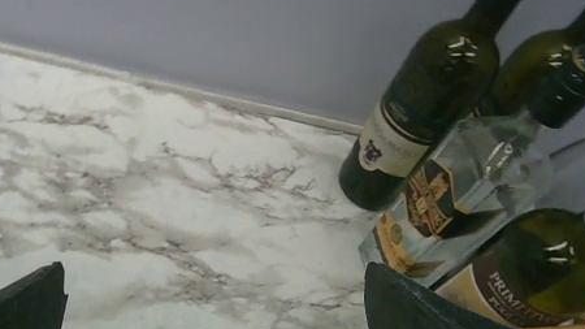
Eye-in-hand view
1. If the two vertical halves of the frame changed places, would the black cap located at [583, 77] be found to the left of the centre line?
Yes
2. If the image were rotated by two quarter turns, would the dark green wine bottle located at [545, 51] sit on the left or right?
Left
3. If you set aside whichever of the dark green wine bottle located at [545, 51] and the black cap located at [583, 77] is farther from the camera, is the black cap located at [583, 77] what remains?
Yes
